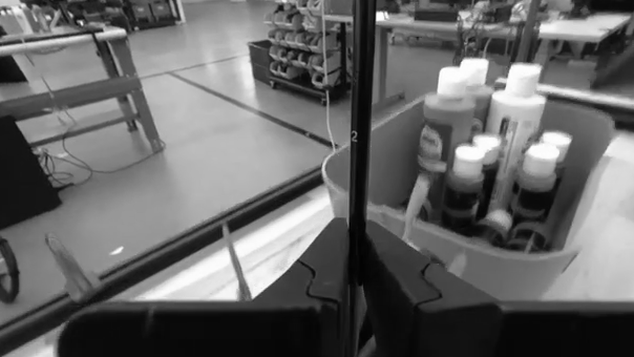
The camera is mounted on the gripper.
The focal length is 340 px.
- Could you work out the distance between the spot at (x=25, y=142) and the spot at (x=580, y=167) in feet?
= 7.8
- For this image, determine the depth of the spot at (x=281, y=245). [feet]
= 1.2
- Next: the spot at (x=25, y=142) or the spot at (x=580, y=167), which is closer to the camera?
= spot at (x=580, y=167)
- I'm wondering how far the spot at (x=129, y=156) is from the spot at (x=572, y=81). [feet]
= 12.5
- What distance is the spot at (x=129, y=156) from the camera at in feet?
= 8.5
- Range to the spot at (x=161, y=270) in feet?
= 1.2
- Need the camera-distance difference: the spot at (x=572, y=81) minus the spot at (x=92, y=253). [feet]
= 4.2
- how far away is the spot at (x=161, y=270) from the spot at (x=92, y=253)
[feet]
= 5.5
